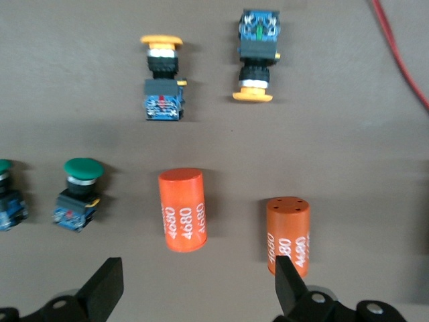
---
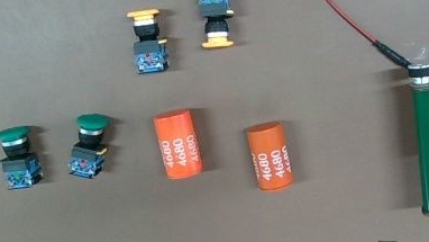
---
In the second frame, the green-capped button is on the left.
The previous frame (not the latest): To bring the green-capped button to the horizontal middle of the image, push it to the right.
